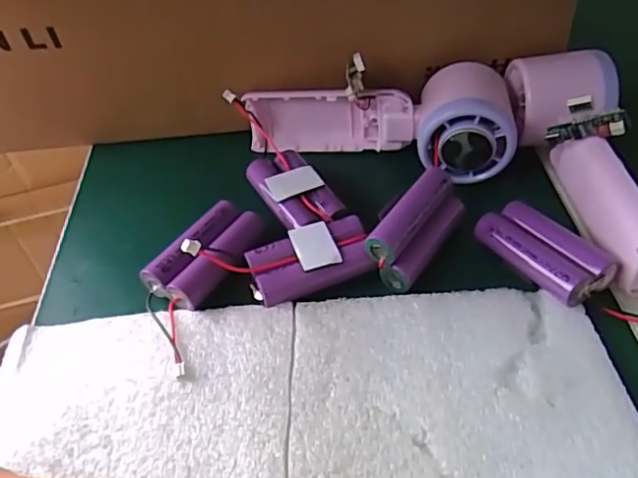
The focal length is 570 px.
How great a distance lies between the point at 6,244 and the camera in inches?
24.48

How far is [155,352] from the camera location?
0.267 m

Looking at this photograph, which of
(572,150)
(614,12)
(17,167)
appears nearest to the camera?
(572,150)

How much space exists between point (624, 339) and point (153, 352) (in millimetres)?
222

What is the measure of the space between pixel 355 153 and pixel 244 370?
176mm

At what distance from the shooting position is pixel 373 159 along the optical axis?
377mm

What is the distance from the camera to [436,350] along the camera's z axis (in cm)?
26.2

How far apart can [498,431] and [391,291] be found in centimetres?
8.5

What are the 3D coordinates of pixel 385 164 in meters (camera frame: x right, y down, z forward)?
(0.044, -0.049, 0.378)

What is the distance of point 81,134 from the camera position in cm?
38.7

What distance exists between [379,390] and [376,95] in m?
0.183

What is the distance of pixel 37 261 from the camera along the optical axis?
635 millimetres

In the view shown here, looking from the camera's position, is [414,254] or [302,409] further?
[414,254]

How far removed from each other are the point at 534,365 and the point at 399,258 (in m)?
0.080

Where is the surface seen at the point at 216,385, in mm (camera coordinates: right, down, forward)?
(-46, 65, 253)

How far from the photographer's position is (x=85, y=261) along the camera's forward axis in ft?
1.071

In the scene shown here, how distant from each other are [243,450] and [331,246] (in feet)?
0.359

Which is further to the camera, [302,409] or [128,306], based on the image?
[128,306]

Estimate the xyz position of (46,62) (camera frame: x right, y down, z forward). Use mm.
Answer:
(-162, -105, 340)

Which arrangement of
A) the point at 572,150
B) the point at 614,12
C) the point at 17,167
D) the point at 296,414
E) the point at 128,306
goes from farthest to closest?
the point at 614,12 > the point at 17,167 > the point at 572,150 > the point at 128,306 > the point at 296,414

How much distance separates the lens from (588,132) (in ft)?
1.001

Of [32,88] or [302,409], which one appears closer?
[302,409]

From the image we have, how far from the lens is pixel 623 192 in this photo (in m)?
0.289
